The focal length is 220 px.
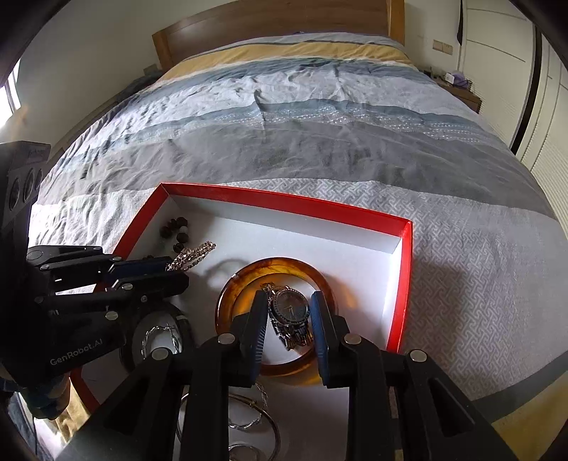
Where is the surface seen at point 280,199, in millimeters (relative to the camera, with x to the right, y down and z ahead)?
(-5, -27, 138)

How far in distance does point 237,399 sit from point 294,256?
103 millimetres

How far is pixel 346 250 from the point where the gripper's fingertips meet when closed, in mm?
52

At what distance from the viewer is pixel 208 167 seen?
0.231 metres

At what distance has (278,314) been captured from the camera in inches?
4.32

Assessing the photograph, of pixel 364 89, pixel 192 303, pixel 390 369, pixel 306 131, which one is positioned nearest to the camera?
pixel 390 369

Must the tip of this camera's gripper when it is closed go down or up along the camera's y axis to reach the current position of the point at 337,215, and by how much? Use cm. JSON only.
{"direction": "up", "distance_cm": 5.3}

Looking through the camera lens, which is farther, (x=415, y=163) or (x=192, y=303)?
(x=415, y=163)

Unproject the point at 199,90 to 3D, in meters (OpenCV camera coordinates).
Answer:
(-0.292, -0.490, 0.543)

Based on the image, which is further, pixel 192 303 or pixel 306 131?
pixel 306 131

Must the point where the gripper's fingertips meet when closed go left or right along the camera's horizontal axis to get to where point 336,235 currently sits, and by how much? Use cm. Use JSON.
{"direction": "right", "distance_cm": 3.1}

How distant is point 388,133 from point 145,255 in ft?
1.023

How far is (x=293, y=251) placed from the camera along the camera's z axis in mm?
152

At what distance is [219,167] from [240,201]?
3.99 inches

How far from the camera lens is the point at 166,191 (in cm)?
17.4

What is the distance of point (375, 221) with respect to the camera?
123 mm

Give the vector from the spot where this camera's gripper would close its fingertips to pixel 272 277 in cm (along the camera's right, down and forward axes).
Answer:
(-1.2, -1.4, 1.1)

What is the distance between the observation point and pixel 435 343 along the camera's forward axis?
10.3 centimetres

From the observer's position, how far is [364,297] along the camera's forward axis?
128 mm

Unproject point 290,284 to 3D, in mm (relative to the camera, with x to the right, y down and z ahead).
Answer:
(1, 28, 138)

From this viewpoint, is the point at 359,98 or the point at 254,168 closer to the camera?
the point at 254,168

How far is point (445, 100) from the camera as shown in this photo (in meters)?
0.356

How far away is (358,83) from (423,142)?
1.043ft

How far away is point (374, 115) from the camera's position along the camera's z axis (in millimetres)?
287

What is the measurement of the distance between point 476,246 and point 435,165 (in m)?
0.110

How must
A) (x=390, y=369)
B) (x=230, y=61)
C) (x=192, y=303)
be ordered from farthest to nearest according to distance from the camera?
(x=230, y=61) → (x=192, y=303) → (x=390, y=369)

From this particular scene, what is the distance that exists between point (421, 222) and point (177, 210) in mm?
217
